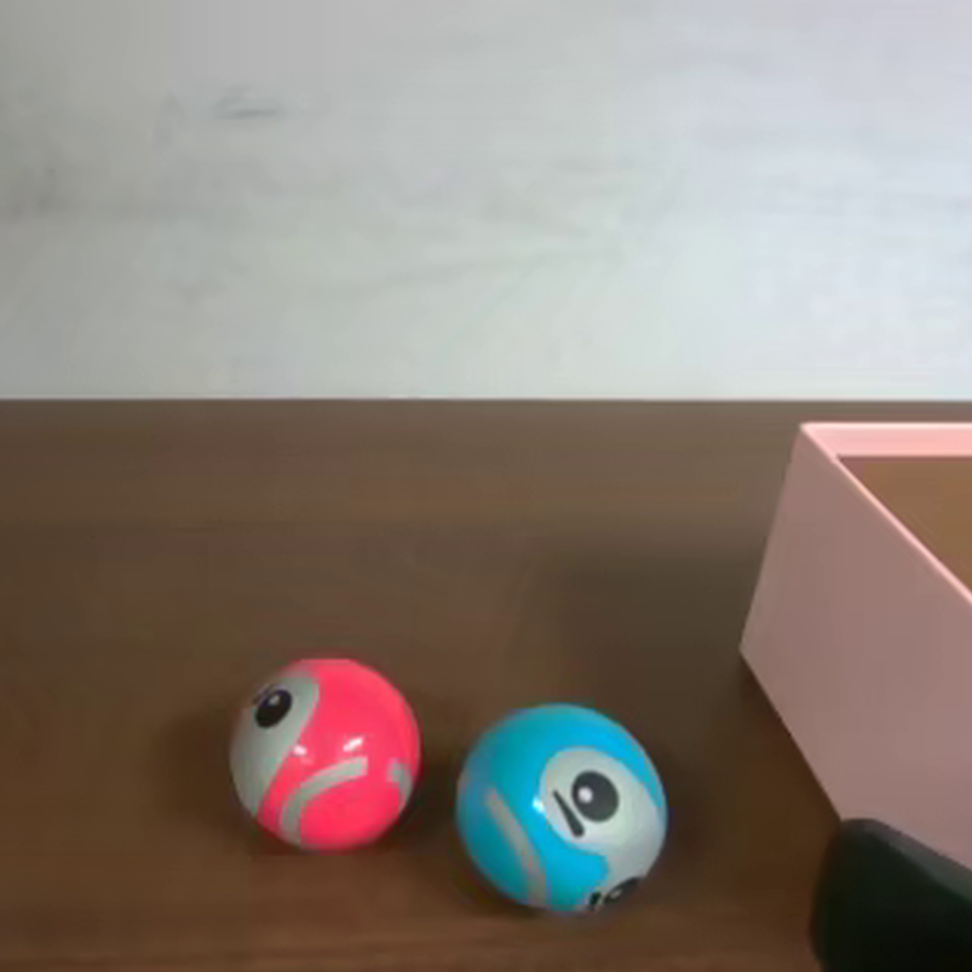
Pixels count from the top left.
Would you say the blue ball at pixel column 565, row 814 is wider than 2cm?
Yes.

How far does the camera sit from the blue ball at pixel column 565, row 814? Round it. Tell me briefly.
The range from the camera to the blue ball at pixel column 565, row 814 is 27cm.

